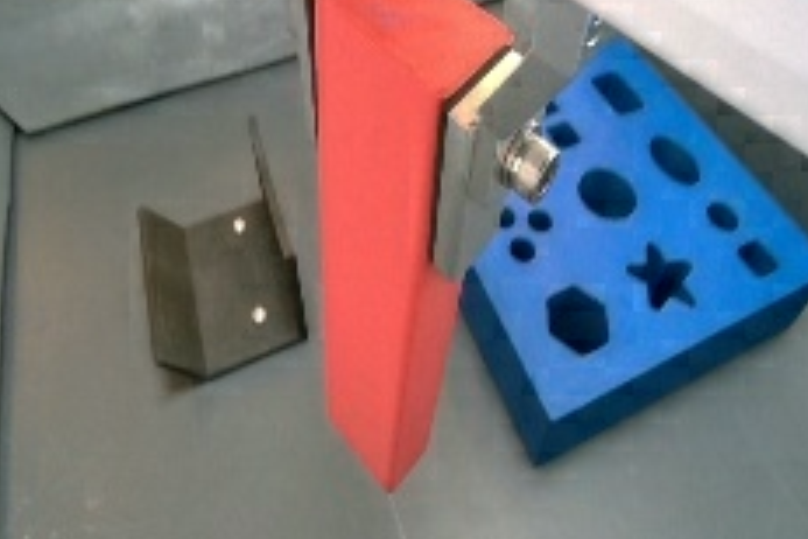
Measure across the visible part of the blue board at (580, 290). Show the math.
Physical size ≈ 23.7 cm
Endpoints: (491, 372), (730, 156)
Size in the image = √((730 − 491)² + (372 − 156)²) = 322 px
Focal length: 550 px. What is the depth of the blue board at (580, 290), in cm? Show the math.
Distance = focal length × physical size ÷ size in the image = 550 × 23.7 ÷ 322 = 40.5 cm
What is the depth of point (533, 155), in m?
0.106
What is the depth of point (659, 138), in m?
0.444
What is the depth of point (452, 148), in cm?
11.2
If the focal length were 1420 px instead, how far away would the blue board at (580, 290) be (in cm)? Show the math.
Distance = focal length × physical size ÷ size in the image = 1420 × 23.7 ÷ 322 = 104.5 cm
